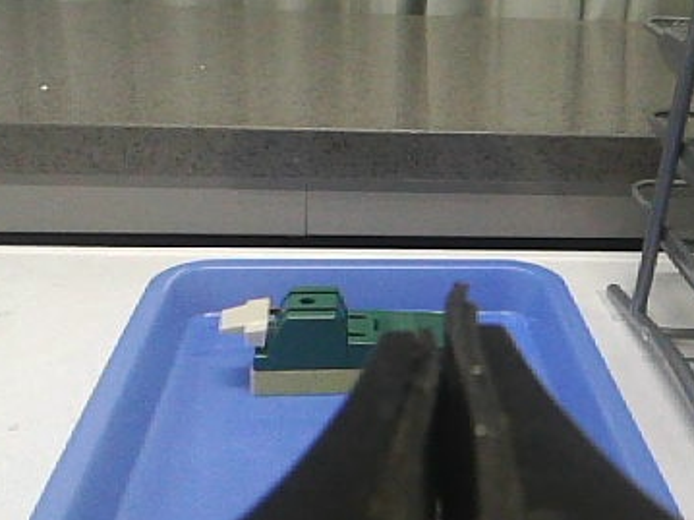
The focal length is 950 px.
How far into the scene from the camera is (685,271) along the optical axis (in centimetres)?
53.6

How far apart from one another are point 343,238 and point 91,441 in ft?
1.097

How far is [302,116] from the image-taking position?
2.460ft

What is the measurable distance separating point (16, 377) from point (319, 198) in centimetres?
26.2

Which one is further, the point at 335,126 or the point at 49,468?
the point at 335,126

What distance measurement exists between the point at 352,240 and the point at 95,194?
0.647 feet

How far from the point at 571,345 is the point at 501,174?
0.219 metres

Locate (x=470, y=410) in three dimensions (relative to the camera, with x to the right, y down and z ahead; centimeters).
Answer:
(1.2, 1.5, 9.5)

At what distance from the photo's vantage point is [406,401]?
0.327ft

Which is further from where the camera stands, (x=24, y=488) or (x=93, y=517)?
(x=24, y=488)

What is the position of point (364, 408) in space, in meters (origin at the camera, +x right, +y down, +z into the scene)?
(0.002, 0.015, 0.100)

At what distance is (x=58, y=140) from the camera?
28.29 inches

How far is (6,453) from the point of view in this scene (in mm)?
501

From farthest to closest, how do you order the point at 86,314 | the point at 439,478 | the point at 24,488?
1. the point at 86,314
2. the point at 24,488
3. the point at 439,478

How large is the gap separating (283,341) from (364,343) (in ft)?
0.145

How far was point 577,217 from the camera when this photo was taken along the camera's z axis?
73.8cm

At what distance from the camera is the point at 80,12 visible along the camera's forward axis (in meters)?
1.243

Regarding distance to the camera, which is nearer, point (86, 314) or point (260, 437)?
point (260, 437)

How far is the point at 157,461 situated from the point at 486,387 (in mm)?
408

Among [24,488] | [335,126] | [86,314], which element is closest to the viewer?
[24,488]

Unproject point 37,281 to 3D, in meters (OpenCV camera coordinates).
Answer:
(-0.213, 0.013, 0.689)

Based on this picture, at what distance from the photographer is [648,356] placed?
58.3cm

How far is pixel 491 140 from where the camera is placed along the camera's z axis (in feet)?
2.329
